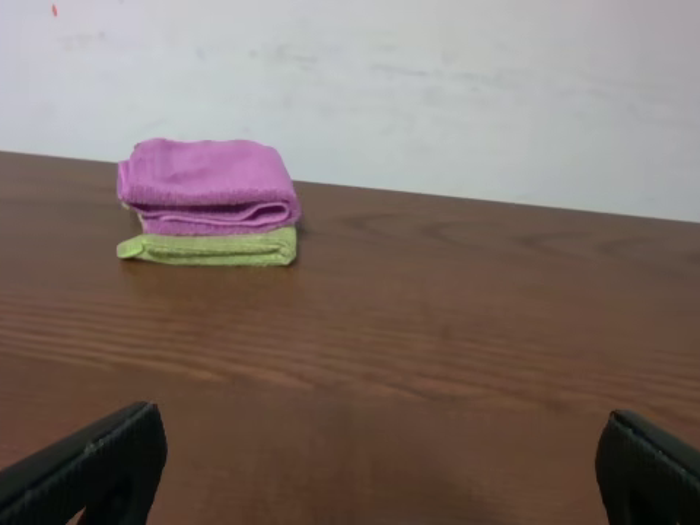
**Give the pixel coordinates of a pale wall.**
493,88

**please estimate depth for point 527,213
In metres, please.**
0.594

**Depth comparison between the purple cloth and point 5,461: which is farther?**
purple cloth

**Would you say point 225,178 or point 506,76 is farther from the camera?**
point 506,76

